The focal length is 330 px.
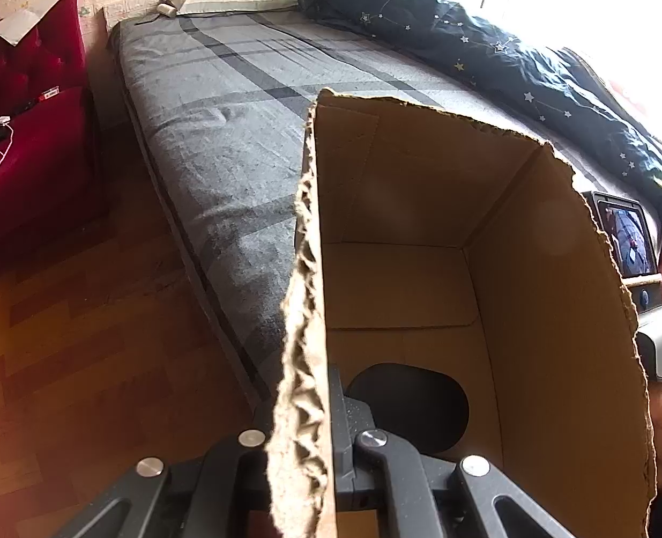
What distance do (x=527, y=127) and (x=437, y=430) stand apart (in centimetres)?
83.8

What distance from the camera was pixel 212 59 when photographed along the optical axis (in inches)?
25.59

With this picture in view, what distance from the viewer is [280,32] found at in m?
0.899

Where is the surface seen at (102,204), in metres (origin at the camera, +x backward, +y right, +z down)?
(-0.964, -0.813, -0.247)

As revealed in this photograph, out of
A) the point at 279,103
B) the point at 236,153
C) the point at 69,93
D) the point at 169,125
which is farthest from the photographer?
the point at 69,93

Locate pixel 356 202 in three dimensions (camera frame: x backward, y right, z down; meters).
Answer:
(-0.166, 0.013, -0.034)

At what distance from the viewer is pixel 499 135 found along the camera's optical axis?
128 millimetres

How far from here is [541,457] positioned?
11.9 centimetres

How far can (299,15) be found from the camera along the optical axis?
1.108 m

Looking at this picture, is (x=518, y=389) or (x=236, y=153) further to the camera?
(x=236, y=153)

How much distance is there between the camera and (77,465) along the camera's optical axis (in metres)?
0.543

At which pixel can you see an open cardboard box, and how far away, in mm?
(422, 251), 200 mm

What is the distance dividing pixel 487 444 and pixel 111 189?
1428 mm

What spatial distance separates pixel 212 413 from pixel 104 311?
462 millimetres

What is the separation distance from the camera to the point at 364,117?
4.78 inches

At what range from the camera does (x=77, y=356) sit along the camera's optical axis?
0.711m

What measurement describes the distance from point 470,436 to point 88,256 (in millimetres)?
1182

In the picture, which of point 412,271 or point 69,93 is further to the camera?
point 69,93

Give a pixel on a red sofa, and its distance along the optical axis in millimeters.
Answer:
(46, 155), 703 millimeters
